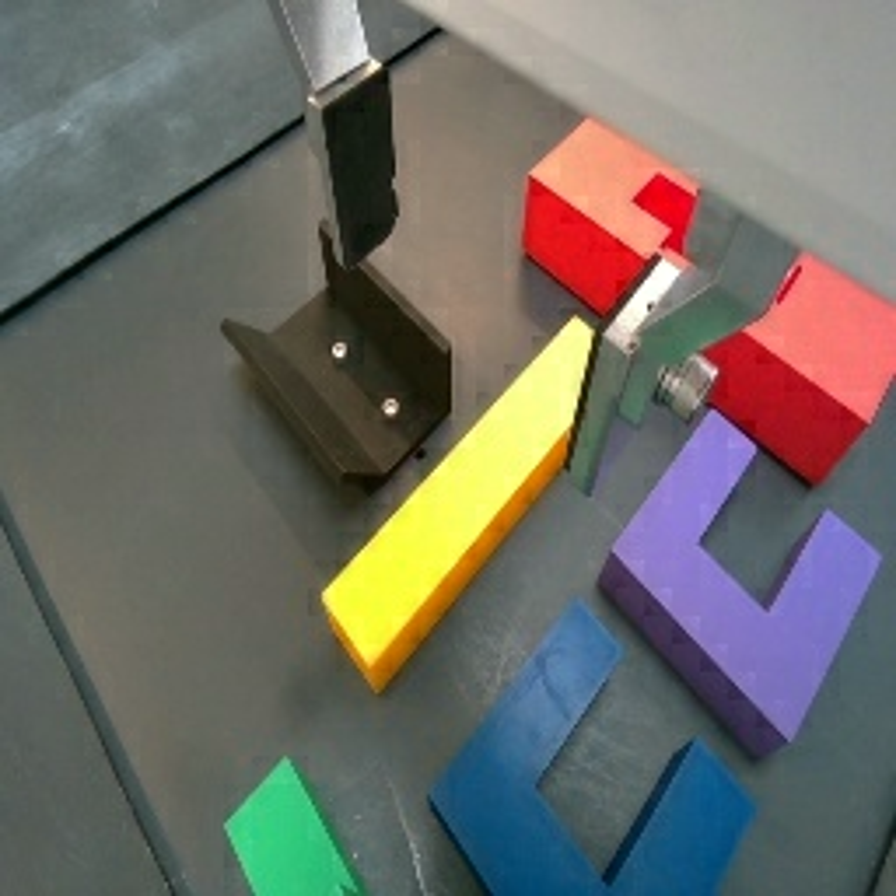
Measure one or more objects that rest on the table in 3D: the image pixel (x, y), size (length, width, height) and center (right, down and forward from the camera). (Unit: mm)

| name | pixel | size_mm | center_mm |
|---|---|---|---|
| purple U-shaped block | [761, 670] | [102, 99, 30] | [151, 51, 293] |
| yellow rectangular block | [393, 593] | [197, 40, 37] | [21, 20, 307] |
| black metal bracket | [358, 372] | [124, 87, 46] | [-71, -40, 340] |

